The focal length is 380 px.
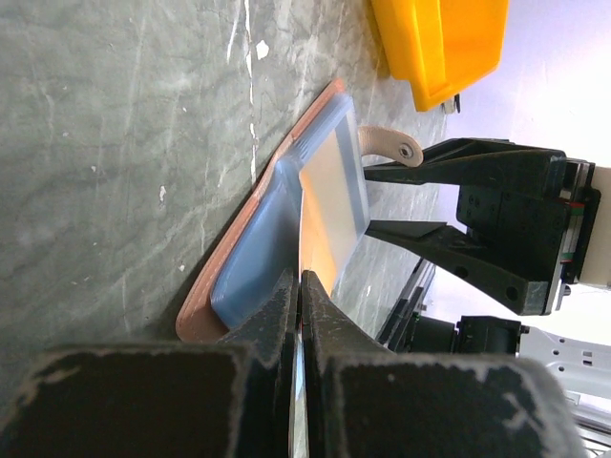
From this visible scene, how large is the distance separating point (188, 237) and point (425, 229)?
6.88 inches

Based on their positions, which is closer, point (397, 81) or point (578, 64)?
point (397, 81)

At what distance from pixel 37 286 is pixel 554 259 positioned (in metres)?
0.210

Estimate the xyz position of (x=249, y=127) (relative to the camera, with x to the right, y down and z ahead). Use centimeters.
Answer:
(-2.1, -4.1, 14.6)

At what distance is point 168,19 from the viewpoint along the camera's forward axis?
0.104 m

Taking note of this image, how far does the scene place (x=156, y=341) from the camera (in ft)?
0.389

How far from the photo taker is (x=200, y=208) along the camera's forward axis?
0.419ft

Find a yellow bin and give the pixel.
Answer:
(444, 43)

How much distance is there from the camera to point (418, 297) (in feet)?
1.910

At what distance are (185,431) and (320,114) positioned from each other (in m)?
0.177

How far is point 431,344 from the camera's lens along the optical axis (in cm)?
50.1

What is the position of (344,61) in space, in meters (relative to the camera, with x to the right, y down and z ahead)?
(0.023, -0.099, 0.217)

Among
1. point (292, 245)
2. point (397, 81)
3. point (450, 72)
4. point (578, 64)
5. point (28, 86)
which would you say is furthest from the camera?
point (578, 64)

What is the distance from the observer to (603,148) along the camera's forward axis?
60.0cm

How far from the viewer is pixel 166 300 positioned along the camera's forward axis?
0.120 meters

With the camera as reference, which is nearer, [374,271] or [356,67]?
[356,67]

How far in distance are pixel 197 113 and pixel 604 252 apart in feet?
0.634

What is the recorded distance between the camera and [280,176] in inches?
6.50
